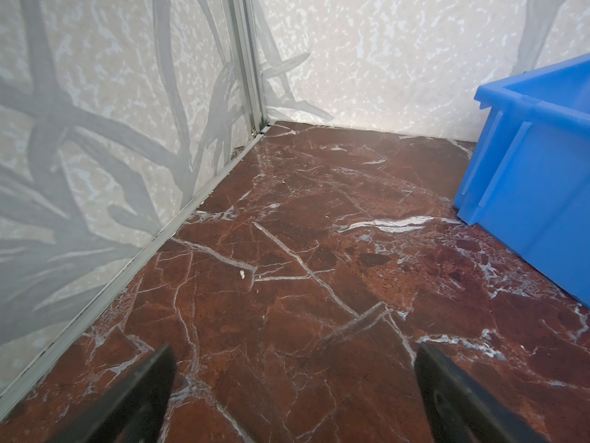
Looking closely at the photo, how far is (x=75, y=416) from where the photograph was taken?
6.38 inches

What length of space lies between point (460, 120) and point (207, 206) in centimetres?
38.4

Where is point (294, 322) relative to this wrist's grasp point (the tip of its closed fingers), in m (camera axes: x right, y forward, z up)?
(0.000, 0.099, -0.023)

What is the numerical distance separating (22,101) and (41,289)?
0.508ft

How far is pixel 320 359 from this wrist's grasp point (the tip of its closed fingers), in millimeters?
92

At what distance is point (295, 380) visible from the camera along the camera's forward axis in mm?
167

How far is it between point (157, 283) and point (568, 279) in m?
0.34

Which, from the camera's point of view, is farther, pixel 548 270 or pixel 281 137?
pixel 281 137

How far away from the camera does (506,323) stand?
0.18m

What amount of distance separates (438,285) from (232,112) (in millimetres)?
397

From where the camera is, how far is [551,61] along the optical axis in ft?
0.98

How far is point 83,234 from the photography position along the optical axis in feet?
0.84

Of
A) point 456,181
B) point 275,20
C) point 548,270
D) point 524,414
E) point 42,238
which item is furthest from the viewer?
point 275,20

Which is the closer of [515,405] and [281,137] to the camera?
[515,405]

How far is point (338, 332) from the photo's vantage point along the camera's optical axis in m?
0.19

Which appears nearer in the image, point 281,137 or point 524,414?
point 524,414

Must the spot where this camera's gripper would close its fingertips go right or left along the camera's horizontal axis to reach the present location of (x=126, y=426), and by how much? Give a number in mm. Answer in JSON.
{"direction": "left", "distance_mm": 48}

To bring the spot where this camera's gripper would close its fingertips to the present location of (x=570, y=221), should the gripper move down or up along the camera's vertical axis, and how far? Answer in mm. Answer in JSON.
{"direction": "up", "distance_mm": 50}

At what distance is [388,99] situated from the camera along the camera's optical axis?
392 millimetres

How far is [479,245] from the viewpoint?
0.23m

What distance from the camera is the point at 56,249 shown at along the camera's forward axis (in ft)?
0.78

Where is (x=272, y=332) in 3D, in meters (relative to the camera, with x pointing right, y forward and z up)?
(-0.017, 0.190, -0.079)

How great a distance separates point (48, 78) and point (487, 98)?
358mm

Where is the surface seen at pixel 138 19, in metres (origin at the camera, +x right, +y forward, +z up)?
(-0.168, 0.265, 0.203)

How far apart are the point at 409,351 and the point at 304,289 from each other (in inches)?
3.44

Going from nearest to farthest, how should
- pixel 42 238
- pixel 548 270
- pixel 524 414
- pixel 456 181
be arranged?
pixel 524 414
pixel 548 270
pixel 42 238
pixel 456 181

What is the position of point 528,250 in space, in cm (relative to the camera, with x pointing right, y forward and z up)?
(19.9, 21.0, -2.3)
